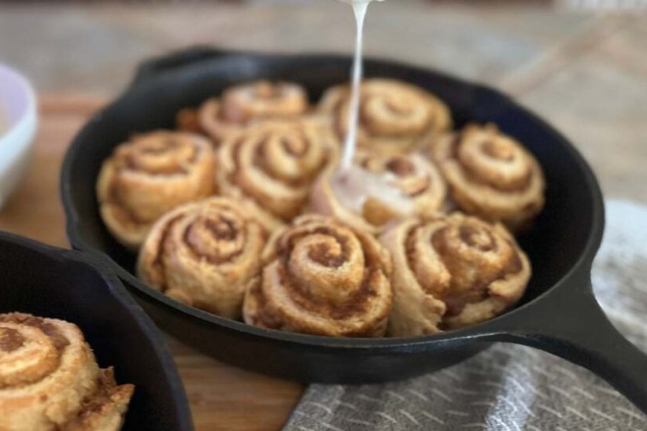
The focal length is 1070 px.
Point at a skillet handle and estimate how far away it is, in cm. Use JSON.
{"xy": [175, 60], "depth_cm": 68.2}
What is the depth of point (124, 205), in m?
0.58
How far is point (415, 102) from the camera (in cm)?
64.0
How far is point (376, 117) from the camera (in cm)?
62.9
